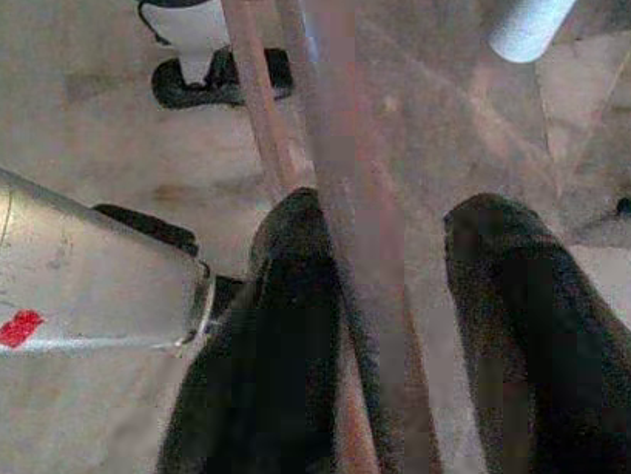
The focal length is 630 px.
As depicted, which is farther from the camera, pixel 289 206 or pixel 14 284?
pixel 14 284

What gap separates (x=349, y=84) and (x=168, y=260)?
33.4cm

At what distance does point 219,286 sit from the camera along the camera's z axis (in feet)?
1.637

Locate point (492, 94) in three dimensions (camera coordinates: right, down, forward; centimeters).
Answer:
(23.1, -18.4, 78.9)

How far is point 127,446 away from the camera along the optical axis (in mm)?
751

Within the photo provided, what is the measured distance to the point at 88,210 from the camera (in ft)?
1.042

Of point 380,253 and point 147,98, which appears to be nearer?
point 380,253

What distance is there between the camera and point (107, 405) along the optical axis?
0.754 meters

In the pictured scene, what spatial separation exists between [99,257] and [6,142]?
569 mm

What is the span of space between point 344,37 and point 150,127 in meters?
0.750

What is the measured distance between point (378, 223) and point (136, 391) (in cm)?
73.4

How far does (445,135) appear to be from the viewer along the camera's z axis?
2.573ft

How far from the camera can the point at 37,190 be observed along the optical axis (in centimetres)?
28.4

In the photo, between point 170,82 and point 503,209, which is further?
point 170,82

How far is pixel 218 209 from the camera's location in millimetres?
778

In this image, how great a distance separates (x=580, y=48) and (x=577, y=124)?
10.5 centimetres

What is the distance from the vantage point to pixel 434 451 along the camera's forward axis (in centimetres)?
8.5

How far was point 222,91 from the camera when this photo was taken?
2.473 ft

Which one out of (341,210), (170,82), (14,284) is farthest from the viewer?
(170,82)

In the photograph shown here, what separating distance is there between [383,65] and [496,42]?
0.491 feet

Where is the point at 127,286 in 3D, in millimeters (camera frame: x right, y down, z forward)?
(-98, 25, 339)

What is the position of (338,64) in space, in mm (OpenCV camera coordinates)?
(3, -20, 72)

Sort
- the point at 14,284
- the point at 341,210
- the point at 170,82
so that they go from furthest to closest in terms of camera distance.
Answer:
the point at 170,82 > the point at 14,284 > the point at 341,210
